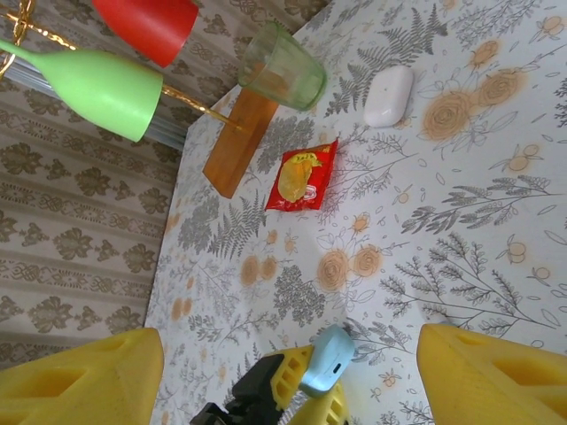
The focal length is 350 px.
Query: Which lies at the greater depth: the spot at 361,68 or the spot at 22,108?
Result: spot at 22,108
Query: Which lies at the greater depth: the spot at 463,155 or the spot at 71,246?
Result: spot at 71,246
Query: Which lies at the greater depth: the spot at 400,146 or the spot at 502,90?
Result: spot at 400,146
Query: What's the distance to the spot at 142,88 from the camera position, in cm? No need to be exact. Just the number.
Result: 37
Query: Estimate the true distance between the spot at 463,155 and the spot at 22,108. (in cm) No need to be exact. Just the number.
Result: 82
